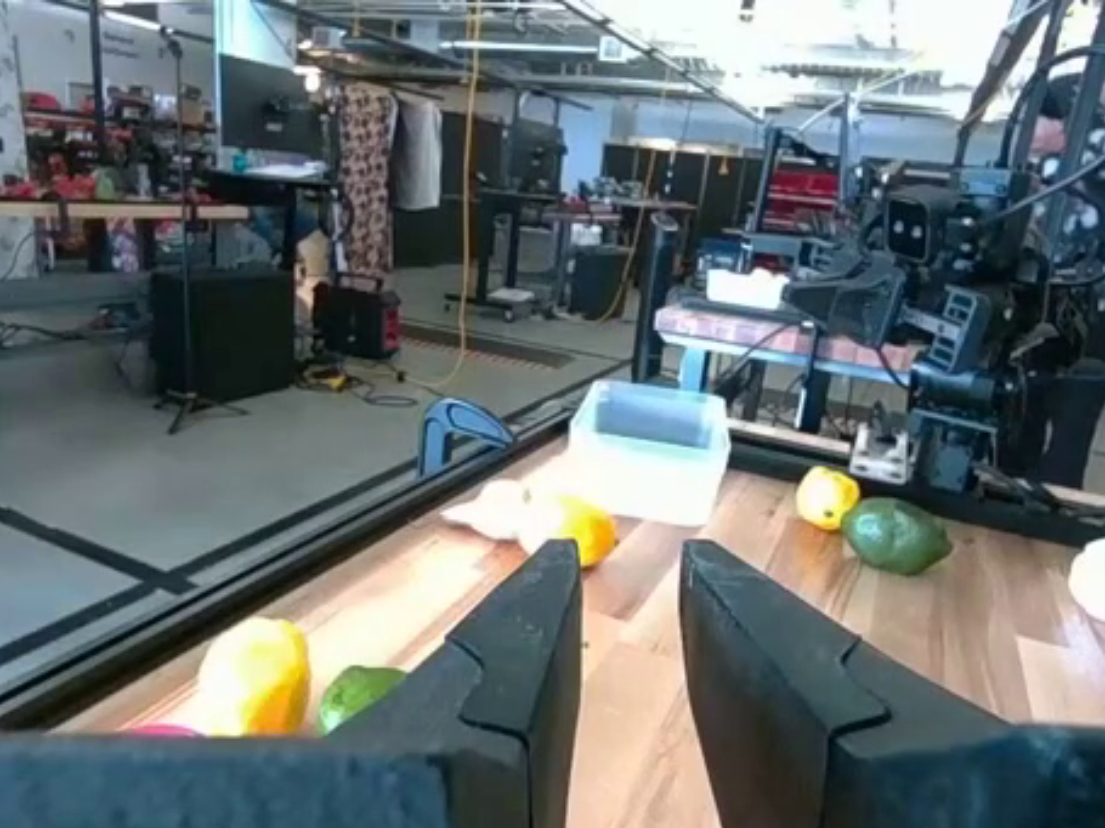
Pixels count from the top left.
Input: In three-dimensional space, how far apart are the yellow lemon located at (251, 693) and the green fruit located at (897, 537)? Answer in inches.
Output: 17.4 inches
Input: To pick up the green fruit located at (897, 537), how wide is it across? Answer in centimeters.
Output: 5.0 centimeters
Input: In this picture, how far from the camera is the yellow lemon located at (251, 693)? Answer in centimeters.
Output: 31.8 centimeters
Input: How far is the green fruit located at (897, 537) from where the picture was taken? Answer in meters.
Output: 0.565 meters
